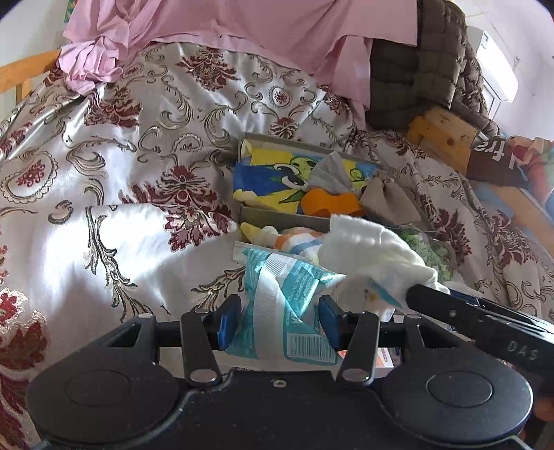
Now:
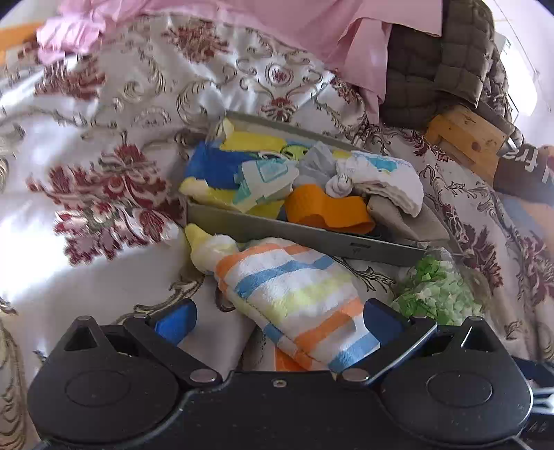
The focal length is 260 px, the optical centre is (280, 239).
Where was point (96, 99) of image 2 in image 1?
[137, 126]
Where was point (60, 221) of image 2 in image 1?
[167, 221]
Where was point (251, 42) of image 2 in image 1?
[254, 67]
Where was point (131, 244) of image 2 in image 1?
[210, 236]
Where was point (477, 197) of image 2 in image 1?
[450, 186]
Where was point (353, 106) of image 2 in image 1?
[343, 117]
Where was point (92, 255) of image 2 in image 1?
[185, 244]
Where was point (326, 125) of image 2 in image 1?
[322, 137]
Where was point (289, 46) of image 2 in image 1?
[285, 67]
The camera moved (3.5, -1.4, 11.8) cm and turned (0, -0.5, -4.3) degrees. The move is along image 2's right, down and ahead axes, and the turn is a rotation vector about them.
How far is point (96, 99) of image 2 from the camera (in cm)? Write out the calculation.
Same point in image 1: (137, 126)
Lens distortion: too large to triangulate
Estimated depth ≈ 27.2 cm
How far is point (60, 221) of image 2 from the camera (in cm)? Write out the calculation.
Same point in image 1: (167, 221)
Lens distortion: too large to triangulate
Estimated depth ≈ 12.2 cm
